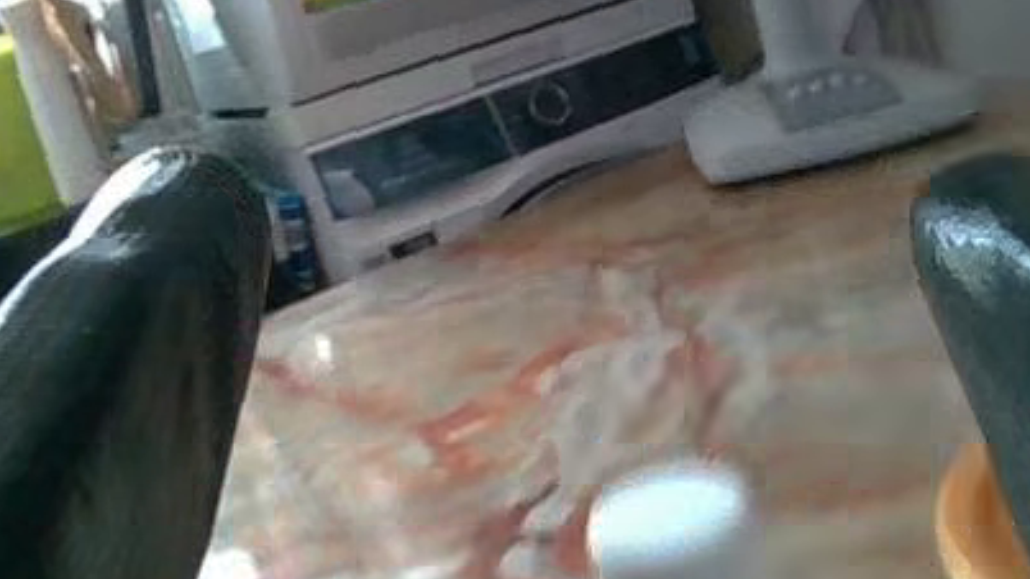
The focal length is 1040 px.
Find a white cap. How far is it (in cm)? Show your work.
Position in the image: (677, 546)
Edges: (604, 576), (760, 533)
Apparent size = sqrt((760 - 604)**2 + (576 - 533)**2) = 162 px
True size ~ 2.7 cm
Depth = focal length * true size / apparent size = 1040 * 2.7 / 162 = 17.3 cm
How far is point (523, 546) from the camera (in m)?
0.43
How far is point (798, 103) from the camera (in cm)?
86.9
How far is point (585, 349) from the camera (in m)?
0.61
